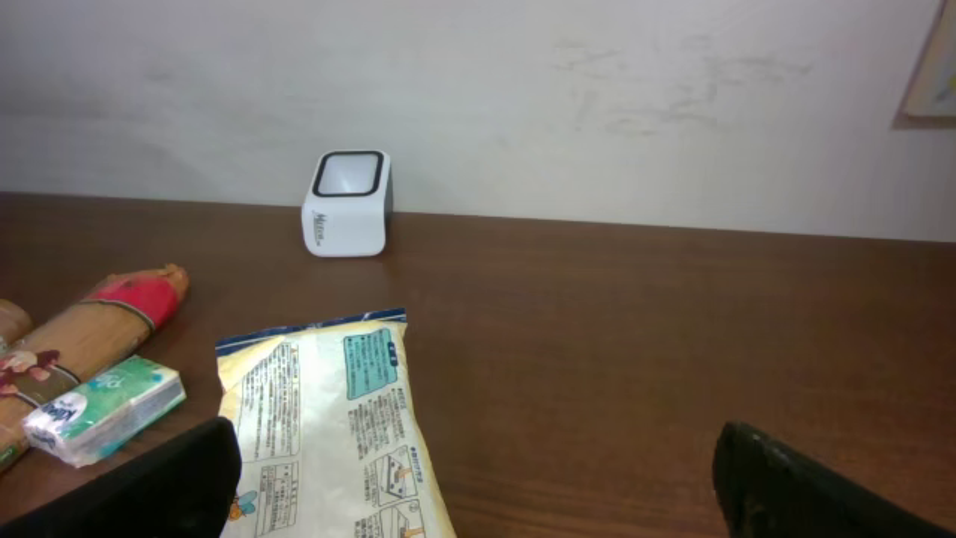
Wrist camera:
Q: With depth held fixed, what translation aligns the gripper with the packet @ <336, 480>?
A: The alignment correction needed for the packet @ <336, 480> in the tool frame is 7.3 centimeters left and 13.6 centimeters down.
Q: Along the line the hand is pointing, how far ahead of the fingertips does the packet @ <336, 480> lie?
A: In the pointing direction, the distance still to close between the jaws and the packet @ <336, 480> is 11.2 centimeters.
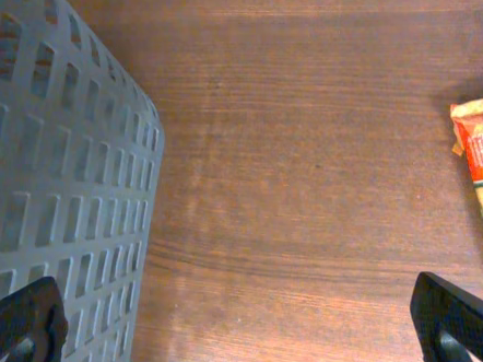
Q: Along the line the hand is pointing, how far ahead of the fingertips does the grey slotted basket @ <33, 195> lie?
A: In the pointing direction, the distance still to close between the jaws and the grey slotted basket is 7.9 centimeters.
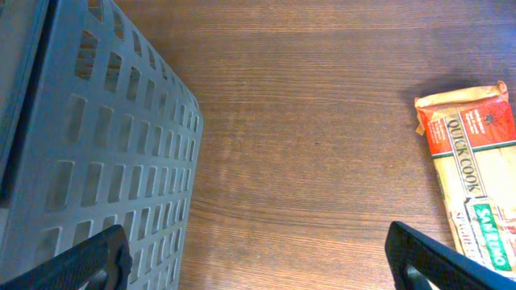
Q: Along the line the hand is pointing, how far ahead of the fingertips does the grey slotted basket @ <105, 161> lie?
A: In the pointing direction, the distance still to close between the jaws and the grey slotted basket is 7.9 centimeters.
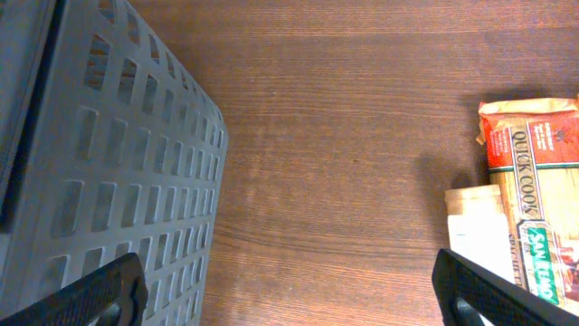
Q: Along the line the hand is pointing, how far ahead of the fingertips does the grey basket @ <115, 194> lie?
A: In the pointing direction, the distance still to close between the jaws and the grey basket @ <115, 194> is 7.5 centimeters.
